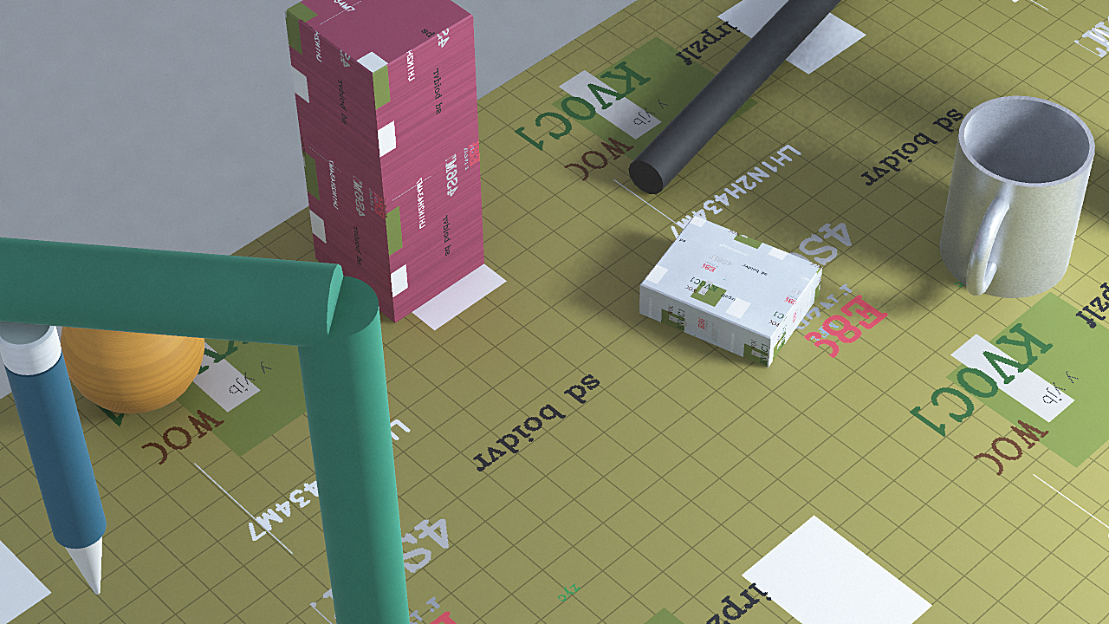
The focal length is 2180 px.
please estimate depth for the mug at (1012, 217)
121 centimetres.
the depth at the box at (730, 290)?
123 centimetres.
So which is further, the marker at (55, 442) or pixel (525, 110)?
Pixel (525, 110).
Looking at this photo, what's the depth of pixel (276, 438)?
119 centimetres.
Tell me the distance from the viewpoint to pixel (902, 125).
136 centimetres.
